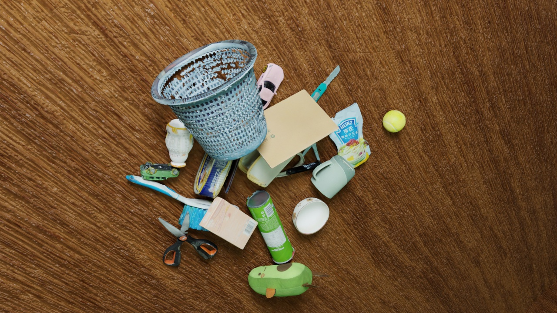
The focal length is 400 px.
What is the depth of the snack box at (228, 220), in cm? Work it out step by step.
Edges: (207, 210), (251, 235)
Real size across the line of sight ≈ 13.0 cm
Size in the image = √((251 − 207)² + (235 − 210)²) = 51 px
Distance from the camera = focal length × real size / size in the image = 400 × 13.0 / 51 = 102.0 cm
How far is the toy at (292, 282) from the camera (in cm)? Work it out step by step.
Edges: (249, 284), (327, 275)
Real size across the line of sight ≈ 23.2 cm
Size in the image = √((327 − 249)² + (284 − 275)²) = 79 px
Distance from the camera = focal length × real size / size in the image = 400 × 23.2 / 79 = 117.5 cm
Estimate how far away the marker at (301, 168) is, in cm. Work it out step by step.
Edges: (286, 172), (321, 163)
Real size across the line of sight ≈ 10.2 cm
Size in the image = √((321 − 286)² + (172 − 163)²) = 36 px
Distance from the camera = focal length × real size / size in the image = 400 × 10.2 / 36 = 113.3 cm
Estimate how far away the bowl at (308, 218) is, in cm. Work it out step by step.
Edges: (292, 216), (329, 216)
Real size across the line of sight ≈ 11.0 cm
Size in the image = 329 − 292 = 37 px
Distance from the camera = focal length × real size / size in the image = 400 × 11.0 / 37 = 118.9 cm
